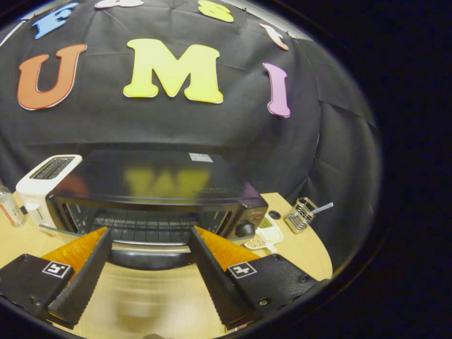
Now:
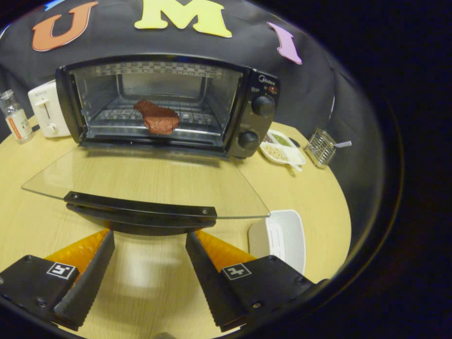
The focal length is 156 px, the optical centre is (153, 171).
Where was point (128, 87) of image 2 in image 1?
hidden
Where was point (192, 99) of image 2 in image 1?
hidden
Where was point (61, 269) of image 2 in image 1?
on the gripper
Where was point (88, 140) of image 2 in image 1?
hidden
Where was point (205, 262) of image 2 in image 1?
on the gripper
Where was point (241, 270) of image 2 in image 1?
on the gripper
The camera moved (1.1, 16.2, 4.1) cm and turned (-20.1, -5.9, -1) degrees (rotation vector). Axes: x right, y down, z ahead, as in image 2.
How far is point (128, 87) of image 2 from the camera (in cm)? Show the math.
Same point in image 1: hidden, so can't triangulate
Estimated depth ≈ 39.2 cm
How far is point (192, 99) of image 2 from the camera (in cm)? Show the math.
Same point in image 1: hidden, so can't triangulate
Estimated depth ≈ 39.8 cm
